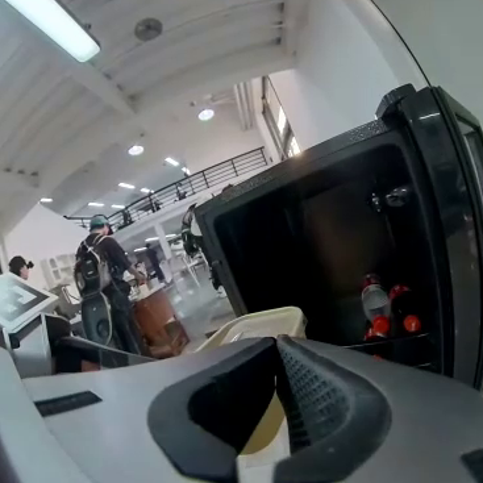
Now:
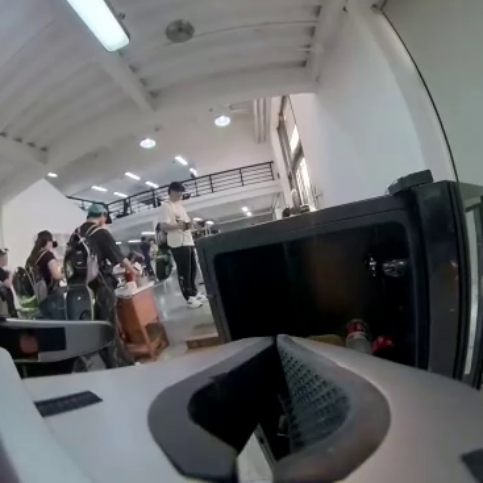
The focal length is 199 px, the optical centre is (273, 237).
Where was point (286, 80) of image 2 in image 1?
[262, 60]
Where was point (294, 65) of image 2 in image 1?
[268, 43]
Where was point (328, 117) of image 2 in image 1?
[311, 91]
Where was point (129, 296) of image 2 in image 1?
[143, 299]
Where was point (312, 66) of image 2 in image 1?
[287, 42]
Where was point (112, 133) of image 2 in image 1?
[98, 145]
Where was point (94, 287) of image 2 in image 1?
[108, 293]
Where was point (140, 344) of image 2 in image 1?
[161, 344]
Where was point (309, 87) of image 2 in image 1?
[288, 63]
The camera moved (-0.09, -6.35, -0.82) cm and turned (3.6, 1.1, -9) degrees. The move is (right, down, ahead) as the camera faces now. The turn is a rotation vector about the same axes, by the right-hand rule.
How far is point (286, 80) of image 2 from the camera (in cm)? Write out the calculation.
In image 1: (262, 60)
Lens distortion: too large to triangulate
Depth ~ 223.4 cm
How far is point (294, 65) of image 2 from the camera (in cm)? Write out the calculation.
In image 1: (268, 43)
Lens distortion: too large to triangulate
Depth ~ 219.0 cm
